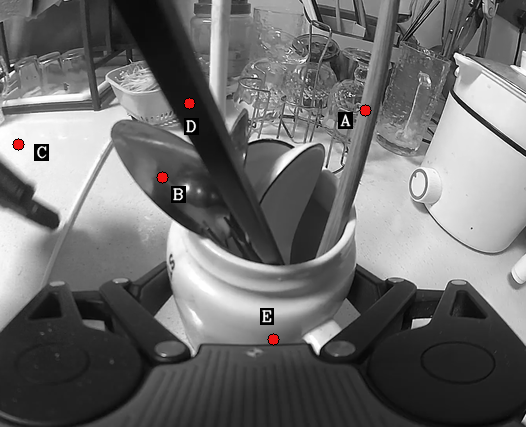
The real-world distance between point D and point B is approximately 3cm.
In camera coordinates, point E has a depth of 9cm.
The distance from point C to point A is 48cm.
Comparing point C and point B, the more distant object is point C.
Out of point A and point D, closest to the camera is point D.
